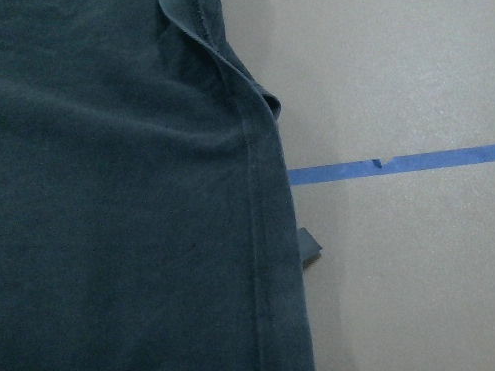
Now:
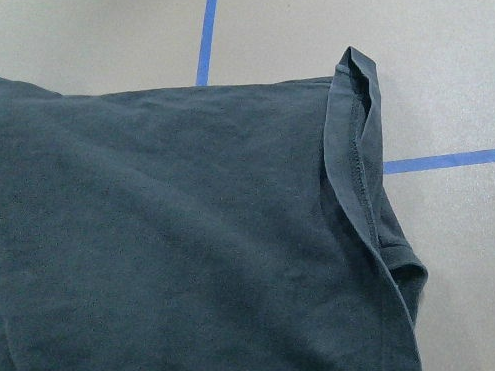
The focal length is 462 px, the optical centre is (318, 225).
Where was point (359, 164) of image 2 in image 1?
moved
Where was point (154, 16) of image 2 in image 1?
out of view
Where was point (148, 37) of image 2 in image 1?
out of view
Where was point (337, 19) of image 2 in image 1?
out of view
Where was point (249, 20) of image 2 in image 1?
out of view
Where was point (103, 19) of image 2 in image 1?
out of view
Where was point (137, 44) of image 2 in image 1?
out of view
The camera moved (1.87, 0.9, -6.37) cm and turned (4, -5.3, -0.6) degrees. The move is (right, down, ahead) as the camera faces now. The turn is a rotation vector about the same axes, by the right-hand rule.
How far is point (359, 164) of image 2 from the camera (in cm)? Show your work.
In image 1: it moved, so can't triangulate
Depth ≈ 30.1 cm
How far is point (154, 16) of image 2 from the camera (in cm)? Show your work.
In image 1: out of view, so can't triangulate
Depth ≈ 44.0 cm
